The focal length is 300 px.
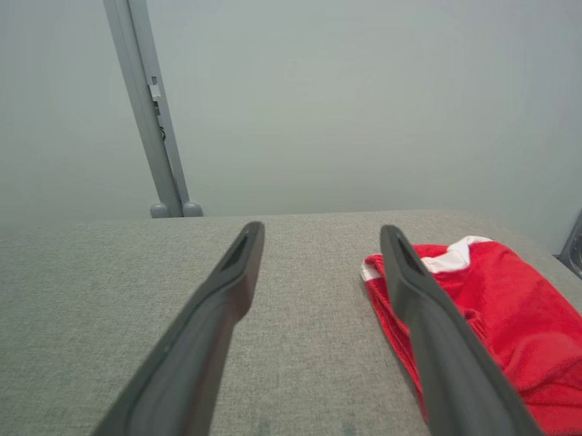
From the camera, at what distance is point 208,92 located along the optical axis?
55.9 cm

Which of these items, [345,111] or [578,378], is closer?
[578,378]

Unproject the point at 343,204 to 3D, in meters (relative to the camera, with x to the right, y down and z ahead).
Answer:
(0.119, -0.030, 0.668)

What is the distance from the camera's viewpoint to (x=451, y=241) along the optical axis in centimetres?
32.1

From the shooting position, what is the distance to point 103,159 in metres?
0.630

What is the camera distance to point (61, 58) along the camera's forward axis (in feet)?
1.754

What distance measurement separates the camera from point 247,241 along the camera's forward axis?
0.316ft

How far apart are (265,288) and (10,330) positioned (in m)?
0.192

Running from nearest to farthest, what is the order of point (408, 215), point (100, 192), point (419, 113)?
point (408, 215), point (419, 113), point (100, 192)

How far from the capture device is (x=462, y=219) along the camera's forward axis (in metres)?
0.371

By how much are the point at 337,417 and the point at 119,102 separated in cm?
62.3

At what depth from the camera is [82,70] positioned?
544mm

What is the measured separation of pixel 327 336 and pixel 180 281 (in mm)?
142

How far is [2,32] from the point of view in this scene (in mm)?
513

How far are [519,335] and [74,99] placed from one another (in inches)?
28.82

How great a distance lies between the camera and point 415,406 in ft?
0.557

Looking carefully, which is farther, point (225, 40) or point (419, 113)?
point (419, 113)

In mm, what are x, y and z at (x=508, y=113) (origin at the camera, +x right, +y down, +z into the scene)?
(440, -213, 547)

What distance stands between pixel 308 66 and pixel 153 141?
337 mm

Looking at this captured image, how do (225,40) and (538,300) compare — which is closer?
(538,300)

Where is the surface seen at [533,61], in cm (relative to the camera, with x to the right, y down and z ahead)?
(45.5, -29.7, 49.6)

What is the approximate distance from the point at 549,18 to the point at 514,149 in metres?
0.245

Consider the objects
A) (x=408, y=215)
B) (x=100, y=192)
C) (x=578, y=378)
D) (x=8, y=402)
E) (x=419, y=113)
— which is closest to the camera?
(x=578, y=378)
